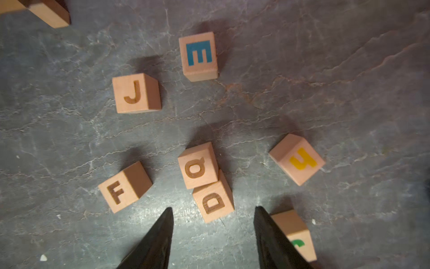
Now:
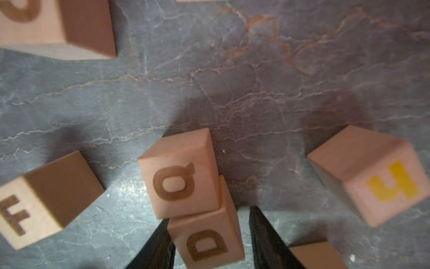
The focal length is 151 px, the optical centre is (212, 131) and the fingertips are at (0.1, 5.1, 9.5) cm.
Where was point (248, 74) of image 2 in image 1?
[229, 111]
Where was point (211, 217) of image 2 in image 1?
[214, 185]
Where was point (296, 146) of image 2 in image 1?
[261, 148]
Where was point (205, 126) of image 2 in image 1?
[209, 141]
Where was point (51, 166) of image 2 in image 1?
[132, 166]
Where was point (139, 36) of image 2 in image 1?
[172, 98]
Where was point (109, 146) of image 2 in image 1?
[156, 157]
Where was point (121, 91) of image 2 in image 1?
[163, 126]
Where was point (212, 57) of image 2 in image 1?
[210, 105]
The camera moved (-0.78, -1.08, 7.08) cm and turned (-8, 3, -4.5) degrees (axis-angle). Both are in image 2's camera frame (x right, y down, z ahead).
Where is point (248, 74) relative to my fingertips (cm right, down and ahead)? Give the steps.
Match in image 1: (229, 111)
Lens distortion: small
Corrected for the turn = (229, 111) rotated by (8, -3, 4.5) degrees = (224, 90)
Parallax in x = 224 - 248 = -24 px
Pixels from centre = 224 - 212 = 12 px
Depth = (focal length * move right - pixels from centre * move ahead) / parallax = (151 * (-0.78) - 12 * 7.08) / (-24) = (-117.78 - 84.96) / (-24) = -202.74 / (-24) = 8.4 cm
Right of the camera ~ 2.0 cm
Down from the camera ~ -3.0 cm
Offset = (right, down, depth) - fingertips = (2.0, -3.0, 8.4) - (0.1, 5.1, 9.5) = (1.9, -8.1, -1.1) cm
Between the fingers? no
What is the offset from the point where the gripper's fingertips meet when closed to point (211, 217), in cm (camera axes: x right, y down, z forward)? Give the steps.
Match in image 1: (214, 185)
Lens distortion: small
Corrected for the turn = (214, 185) rotated by (8, -3, 4.5) degrees = (203, 162)
Parallax in y = 162 - 217 = -55 px
Pixels from centre = 162 - 131 = 31 px
Depth = (focal length * move down - pixels from centre * move ahead) / parallax = (151 * (-1.08) - 31 * 7.08) / (-55) = (-163.08 - 219.48) / (-55) = -382.56 / (-55) = 7.0 cm
Right of the camera ~ -0.1 cm
Down from the camera ~ 3.7 cm
Offset = (right, down, depth) - fingertips = (-0.1, 3.7, 7.0) - (0.1, 5.1, 9.5) = (-0.2, -1.4, -2.5) cm
Between the fingers? no
